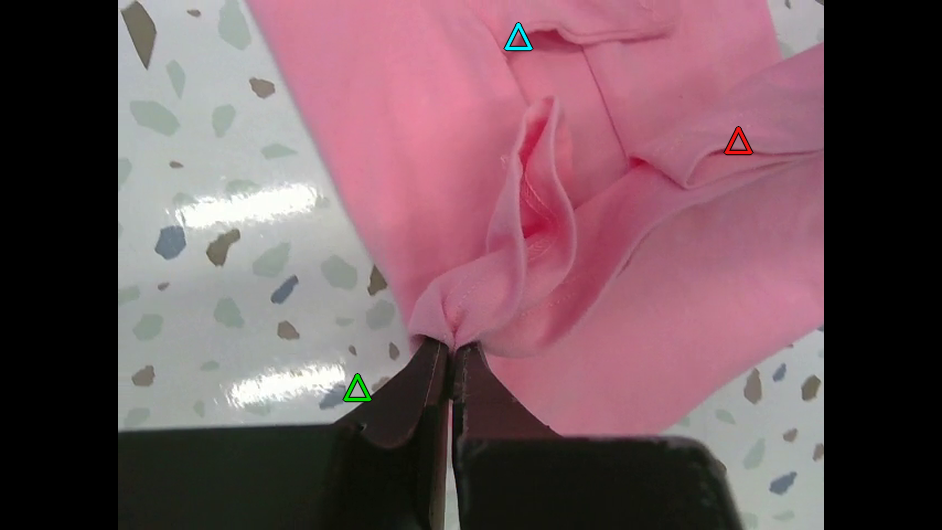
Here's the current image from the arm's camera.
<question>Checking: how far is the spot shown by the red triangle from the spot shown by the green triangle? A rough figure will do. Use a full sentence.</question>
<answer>The Euclidean distance from the spot shown by the red triangle to the spot shown by the green triangle measures 8 inches.</answer>
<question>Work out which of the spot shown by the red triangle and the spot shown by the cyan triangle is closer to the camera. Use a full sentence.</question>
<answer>Of the spot shown by the red triangle and the spot shown by the cyan triangle, the camera is closer to the spot shown by the red triangle.</answer>
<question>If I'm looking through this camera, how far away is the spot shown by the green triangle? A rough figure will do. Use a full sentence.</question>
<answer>The range from the camera to the spot shown by the green triangle is 8 inches.</answer>
